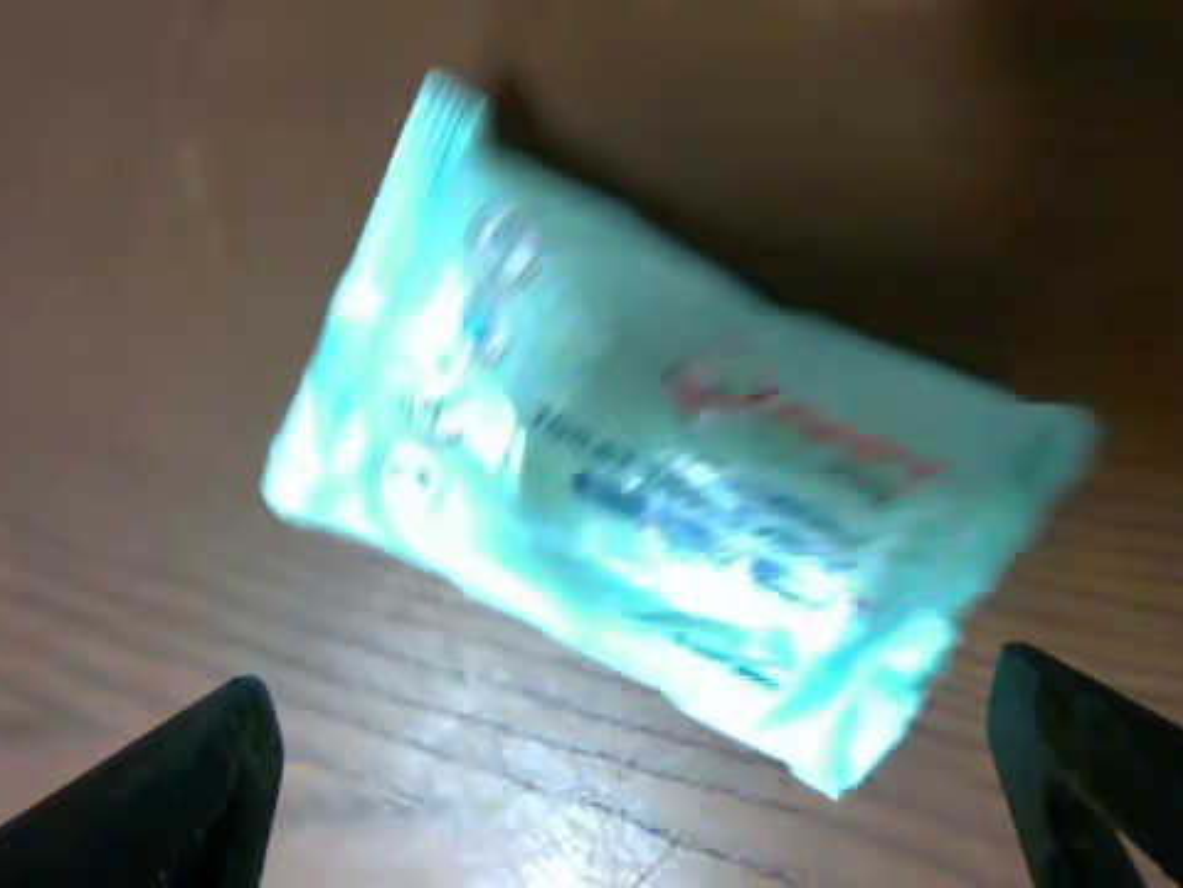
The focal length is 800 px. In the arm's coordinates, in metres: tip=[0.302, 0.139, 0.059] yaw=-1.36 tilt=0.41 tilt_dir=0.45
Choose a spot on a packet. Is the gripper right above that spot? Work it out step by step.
Packet: at (701, 479)
Spot straight below the gripper: (641, 629)
Gap right in the image: about 0.010 m
Gap up in the image: about 0.028 m
Image right, in the arm's axes = (cos(yaw), sin(yaw)) = (cos(-1.36), sin(-1.36)) = (0.209, -0.978)
Image up, in the arm's axes = (-sin(yaw), cos(yaw)) = (0.978, 0.209)
Move = gap right * image right + gap up * image up = 0.010 * (0.209, -0.978) + 0.028 * (0.978, 0.209) = (0.029, -0.004) m
Target = tip + move = (0.302, 0.139) + (0.029, -0.004) = (0.331, 0.135) m
Distance to move = sqrt(0.029^2 + (-0.004)^2) = 0.029 m
Lined up (within 0.02 m)? 0.029 >= 0.02, so no
